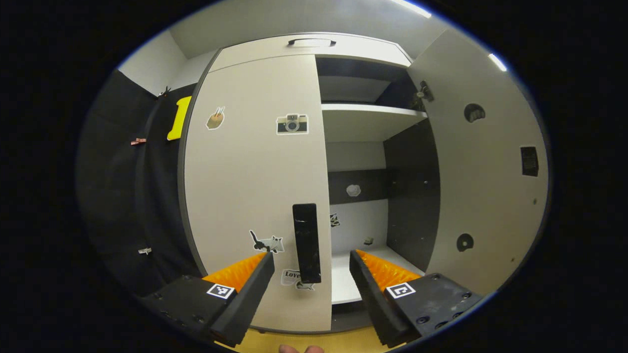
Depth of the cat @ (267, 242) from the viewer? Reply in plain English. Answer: Estimated at 8.8 inches.
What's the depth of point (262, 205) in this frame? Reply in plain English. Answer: Looks like 8.9 inches.
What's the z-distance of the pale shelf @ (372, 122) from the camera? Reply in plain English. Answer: Looks like 13.2 inches.
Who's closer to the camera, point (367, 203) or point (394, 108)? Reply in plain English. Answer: It looks like point (394, 108) is nearer.
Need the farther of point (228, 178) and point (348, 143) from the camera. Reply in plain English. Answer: Looks like point (348, 143).
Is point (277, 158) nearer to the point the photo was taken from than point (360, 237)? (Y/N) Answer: Y
